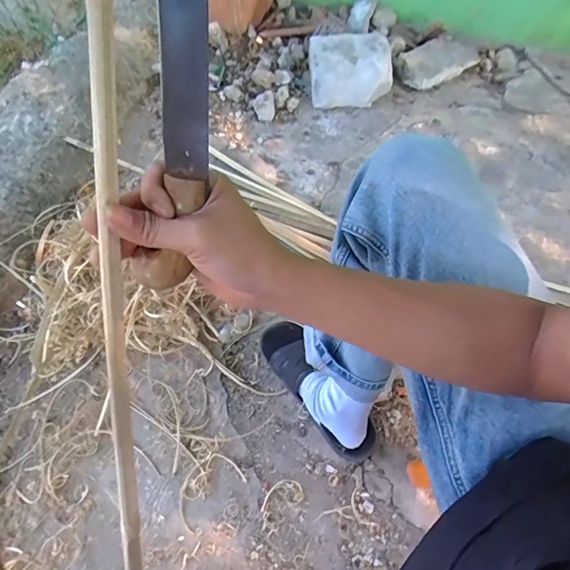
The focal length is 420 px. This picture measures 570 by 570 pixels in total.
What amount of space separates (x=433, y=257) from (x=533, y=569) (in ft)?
0.820

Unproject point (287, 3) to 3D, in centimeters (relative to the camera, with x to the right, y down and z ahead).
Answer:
(0.7, -93.8, 141.4)

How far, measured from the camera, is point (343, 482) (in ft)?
2.361

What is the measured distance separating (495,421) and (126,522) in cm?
34.2

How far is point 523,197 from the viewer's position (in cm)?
102.9

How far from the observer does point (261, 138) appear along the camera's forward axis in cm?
116.9

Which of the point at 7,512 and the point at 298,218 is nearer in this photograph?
the point at 7,512

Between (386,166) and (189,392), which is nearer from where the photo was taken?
(386,166)

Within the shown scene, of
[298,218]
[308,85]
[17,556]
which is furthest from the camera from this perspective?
[308,85]

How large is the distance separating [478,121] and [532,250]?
1.487 ft

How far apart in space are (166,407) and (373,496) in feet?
1.289

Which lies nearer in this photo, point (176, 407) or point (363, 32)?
point (176, 407)

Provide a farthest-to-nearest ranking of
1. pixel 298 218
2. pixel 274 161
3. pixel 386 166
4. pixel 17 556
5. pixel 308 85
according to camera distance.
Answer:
pixel 308 85, pixel 274 161, pixel 298 218, pixel 17 556, pixel 386 166

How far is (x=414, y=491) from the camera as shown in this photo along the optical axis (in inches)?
27.47

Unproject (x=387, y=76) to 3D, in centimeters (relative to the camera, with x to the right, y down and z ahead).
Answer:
(29.8, -60.7, 123.6)

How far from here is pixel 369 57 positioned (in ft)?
3.830

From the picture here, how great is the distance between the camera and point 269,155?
3.757 ft

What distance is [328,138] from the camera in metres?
1.194

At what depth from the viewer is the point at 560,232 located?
96.5 centimetres

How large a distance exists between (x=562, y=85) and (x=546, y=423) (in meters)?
1.240

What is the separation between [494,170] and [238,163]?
0.648m

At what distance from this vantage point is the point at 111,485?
72.6cm

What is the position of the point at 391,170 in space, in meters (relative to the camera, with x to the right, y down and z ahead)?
(0.104, -0.112, 0.417)
